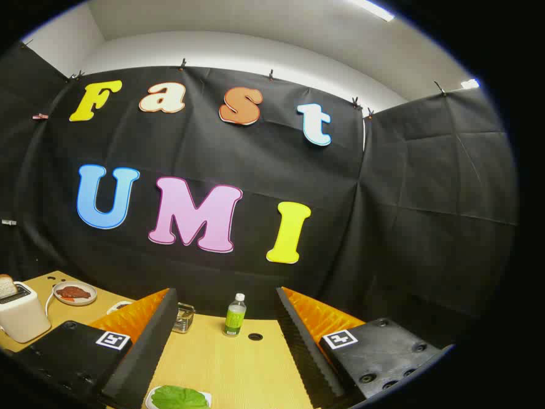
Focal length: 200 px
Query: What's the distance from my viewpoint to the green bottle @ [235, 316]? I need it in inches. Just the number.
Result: 21.8
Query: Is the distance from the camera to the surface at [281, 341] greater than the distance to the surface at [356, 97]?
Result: no
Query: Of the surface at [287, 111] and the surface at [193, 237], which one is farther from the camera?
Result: surface at [287, 111]
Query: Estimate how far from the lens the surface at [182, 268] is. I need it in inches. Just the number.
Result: 28.5
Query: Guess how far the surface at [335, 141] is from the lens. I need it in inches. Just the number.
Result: 36.0
